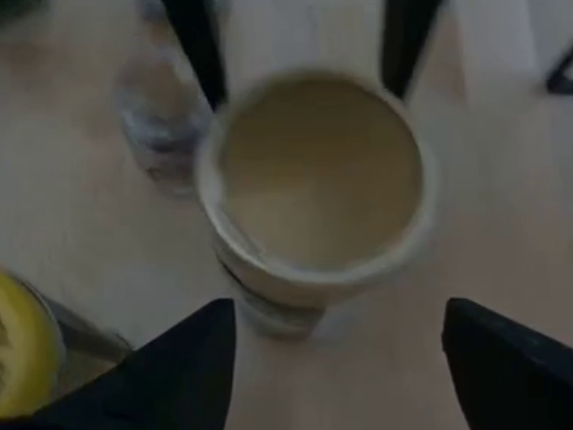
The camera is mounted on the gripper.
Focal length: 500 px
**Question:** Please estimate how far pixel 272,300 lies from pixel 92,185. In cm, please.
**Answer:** 14.3 centimeters.

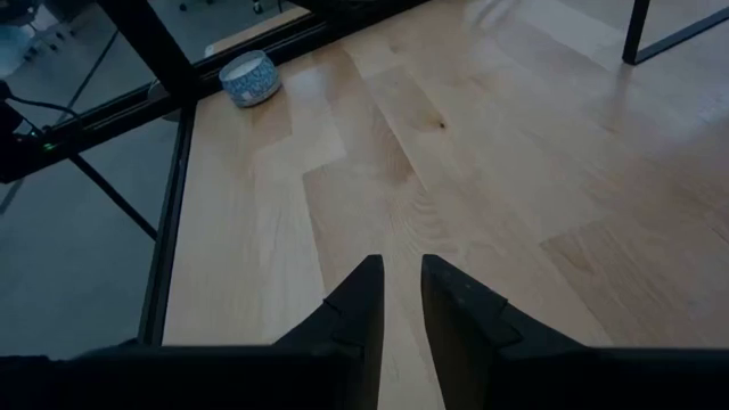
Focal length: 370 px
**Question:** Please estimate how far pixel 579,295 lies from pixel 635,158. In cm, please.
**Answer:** 10.5 centimeters.

